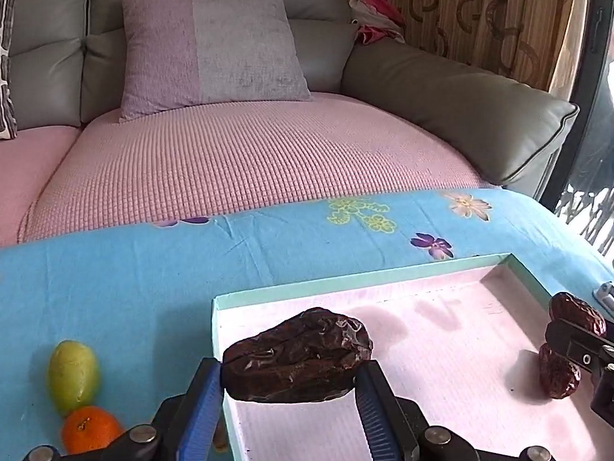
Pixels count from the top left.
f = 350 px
Once the picture is given a quarter turn to the left, is the dark wrinkled date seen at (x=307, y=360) positioned lower or higher than the green fruit seen at (x=72, y=375)? Answer: higher
In normalised coordinates running from -1 at the left edge to +1 at the right edge, is the green fruit seen at (x=72, y=375)'s horizontal coordinate positive or negative? Answer: negative
Does the dark wrinkled date fail to be farther from the lens than the green fruit seen at (x=72, y=375)? Answer: yes
Suppose a half-photo thumbnail must include the part of the blue cloth seen at (x=95, y=281). Which half, right or left, should it show? Answer: left
